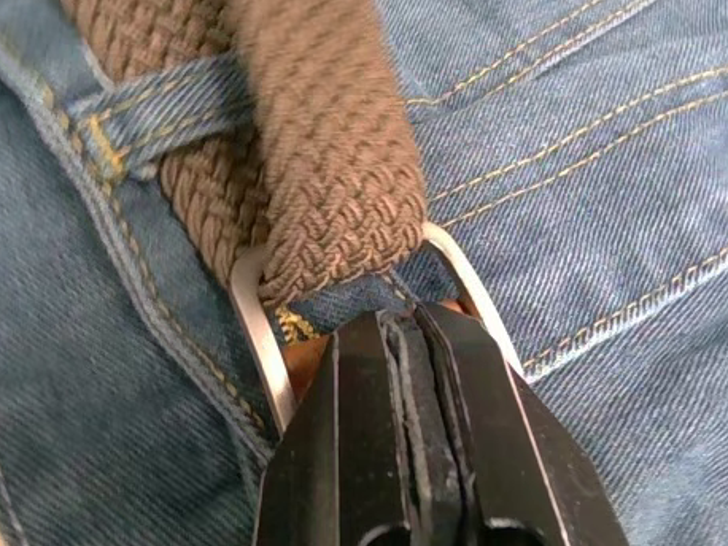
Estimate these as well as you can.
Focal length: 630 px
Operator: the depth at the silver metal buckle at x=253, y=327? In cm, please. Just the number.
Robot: 9.4
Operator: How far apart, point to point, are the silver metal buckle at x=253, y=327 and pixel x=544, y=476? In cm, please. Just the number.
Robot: 4.9
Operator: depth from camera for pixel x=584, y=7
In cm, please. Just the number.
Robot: 15.8
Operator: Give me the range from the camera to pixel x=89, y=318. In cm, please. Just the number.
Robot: 10.5
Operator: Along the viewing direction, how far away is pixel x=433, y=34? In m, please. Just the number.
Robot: 0.145
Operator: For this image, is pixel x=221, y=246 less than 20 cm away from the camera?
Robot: Yes
